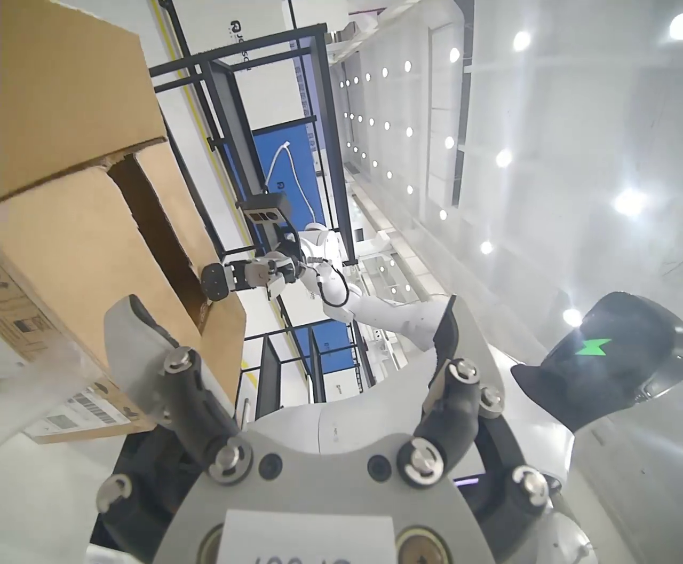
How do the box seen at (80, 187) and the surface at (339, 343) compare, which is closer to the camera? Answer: The box seen at (80, 187) is closer.
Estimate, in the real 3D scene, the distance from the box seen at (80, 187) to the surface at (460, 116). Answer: 5.52 m
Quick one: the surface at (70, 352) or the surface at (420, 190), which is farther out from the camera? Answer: It would be the surface at (420, 190).
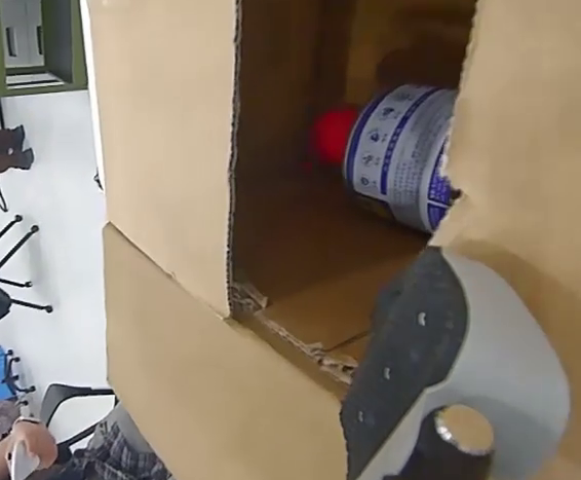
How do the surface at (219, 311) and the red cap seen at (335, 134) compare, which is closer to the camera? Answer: The surface at (219, 311) is closer.
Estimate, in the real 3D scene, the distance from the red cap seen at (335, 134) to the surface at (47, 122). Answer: 2.58 m
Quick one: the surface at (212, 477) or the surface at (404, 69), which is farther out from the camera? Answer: It would be the surface at (404, 69).
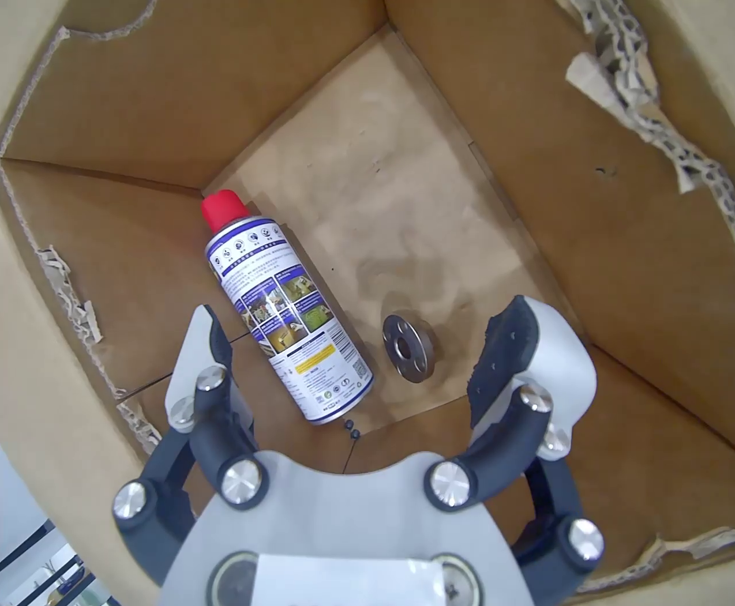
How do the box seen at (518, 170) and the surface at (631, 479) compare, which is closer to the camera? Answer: The surface at (631, 479) is closer.
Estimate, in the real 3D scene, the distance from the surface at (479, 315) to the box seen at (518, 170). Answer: 0.11 m
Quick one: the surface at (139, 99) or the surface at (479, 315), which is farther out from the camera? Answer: It would be the surface at (479, 315).
